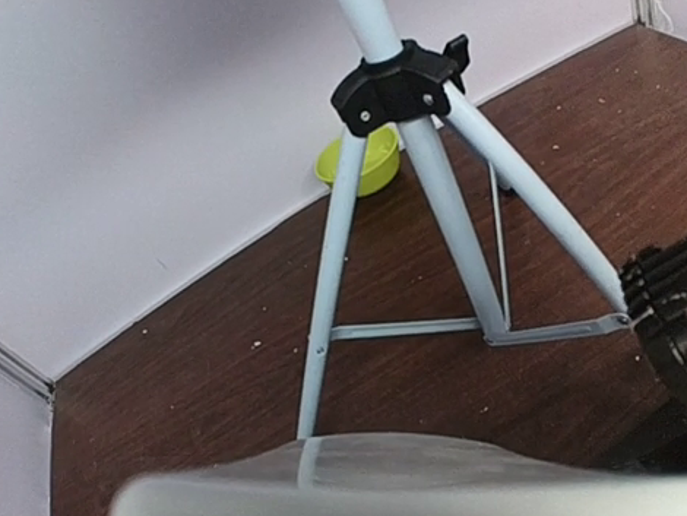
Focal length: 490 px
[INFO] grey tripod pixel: [407, 82]
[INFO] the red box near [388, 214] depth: not visible
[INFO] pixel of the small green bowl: [380, 171]
